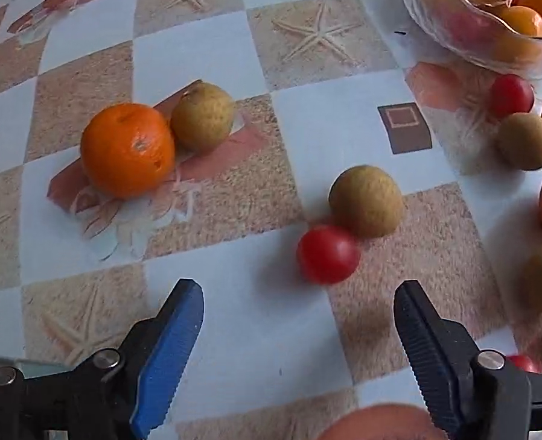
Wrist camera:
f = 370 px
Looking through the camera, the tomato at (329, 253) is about 12 centimetres away.
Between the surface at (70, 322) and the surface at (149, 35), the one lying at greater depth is the surface at (149, 35).
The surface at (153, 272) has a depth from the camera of 14 centimetres.
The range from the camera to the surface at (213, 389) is 12 centimetres.
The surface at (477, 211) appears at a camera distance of 14 centimetres.
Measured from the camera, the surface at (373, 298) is 13 centimetres away.
